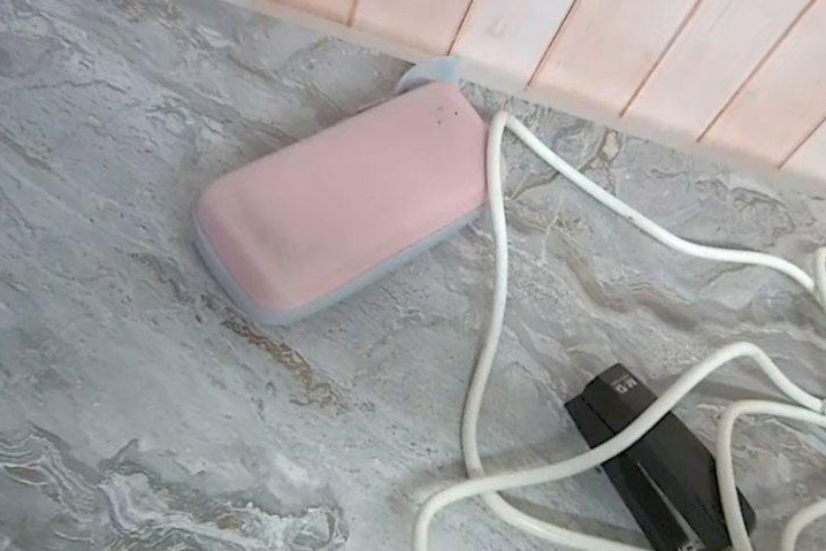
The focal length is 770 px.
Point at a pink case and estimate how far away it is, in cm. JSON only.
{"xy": [316, 217], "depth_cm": 36.4}
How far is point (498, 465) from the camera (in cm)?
37.9
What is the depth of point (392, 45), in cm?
50.0
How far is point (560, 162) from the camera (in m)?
0.488
